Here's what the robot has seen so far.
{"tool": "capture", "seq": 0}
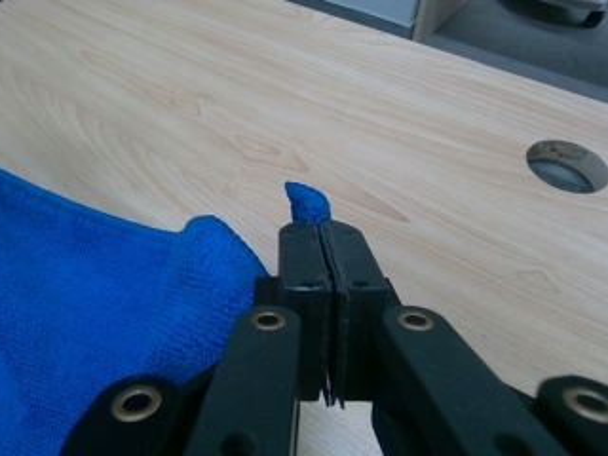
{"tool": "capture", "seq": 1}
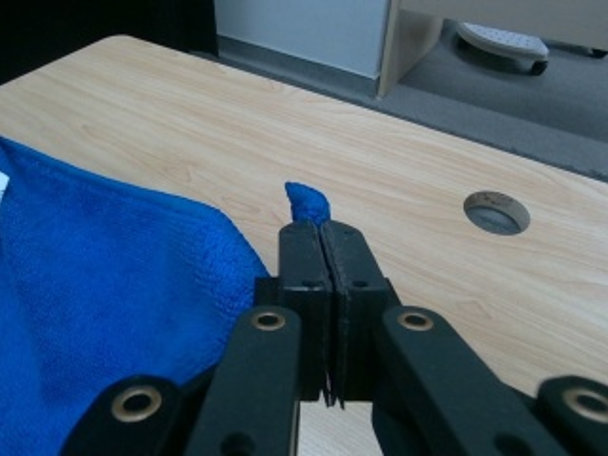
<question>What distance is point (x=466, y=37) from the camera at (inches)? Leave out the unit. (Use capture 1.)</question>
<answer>68.6</answer>
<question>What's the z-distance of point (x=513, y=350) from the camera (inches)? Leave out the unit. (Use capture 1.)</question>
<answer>10.1</answer>
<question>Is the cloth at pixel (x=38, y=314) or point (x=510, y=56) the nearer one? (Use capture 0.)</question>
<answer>cloth at pixel (x=38, y=314)</answer>
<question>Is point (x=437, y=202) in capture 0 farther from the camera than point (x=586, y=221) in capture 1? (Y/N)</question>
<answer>N</answer>
